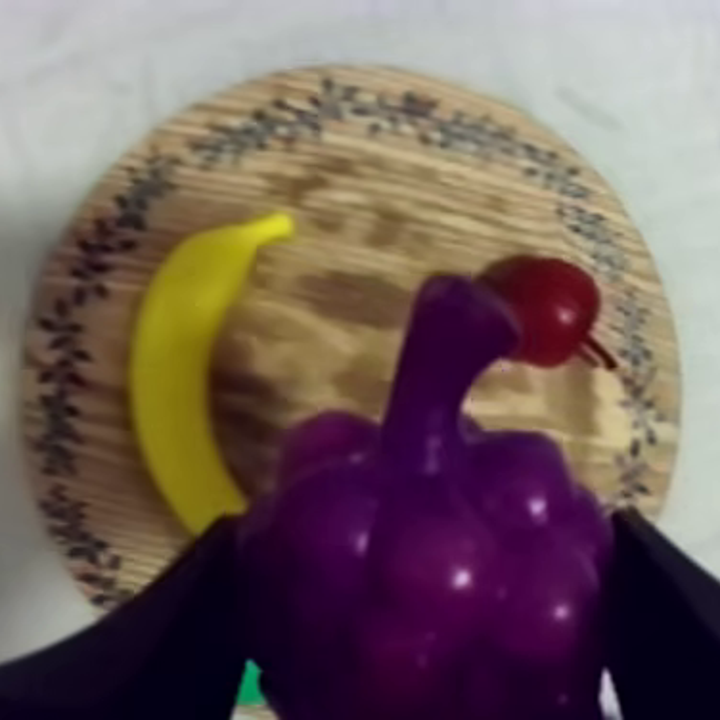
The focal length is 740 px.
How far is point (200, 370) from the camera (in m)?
0.304
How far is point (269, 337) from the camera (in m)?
0.339
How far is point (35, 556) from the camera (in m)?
0.326
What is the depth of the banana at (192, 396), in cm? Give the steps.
Actual size ≈ 12.2 cm
Edges: (173, 508), (222, 229)
Apparent size = √((222 − 173)² + (508 − 229)²) = 283 px
Distance = focal length × actual size ÷ apparent size = 740 × 12.2 ÷ 283 = 31.9 cm
